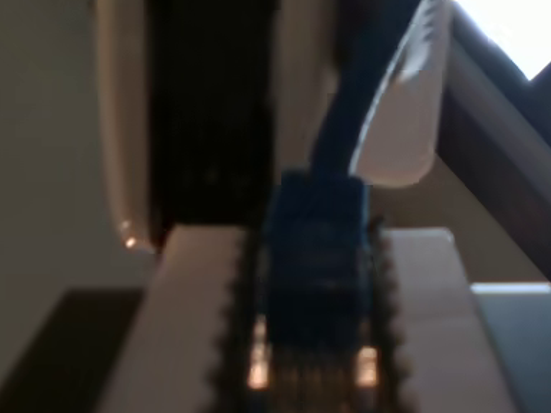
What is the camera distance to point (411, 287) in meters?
0.108

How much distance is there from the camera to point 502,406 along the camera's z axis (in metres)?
0.083

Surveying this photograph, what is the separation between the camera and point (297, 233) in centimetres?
12.4

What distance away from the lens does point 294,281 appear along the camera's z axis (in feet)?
0.376

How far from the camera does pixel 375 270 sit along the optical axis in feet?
0.390

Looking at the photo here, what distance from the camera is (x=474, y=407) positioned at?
8.3 centimetres

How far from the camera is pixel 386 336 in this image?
0.098 m

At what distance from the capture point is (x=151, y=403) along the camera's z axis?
0.084 metres

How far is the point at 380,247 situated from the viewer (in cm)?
12.0

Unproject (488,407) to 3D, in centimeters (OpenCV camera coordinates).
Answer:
(2.1, 2.0, 8.3)
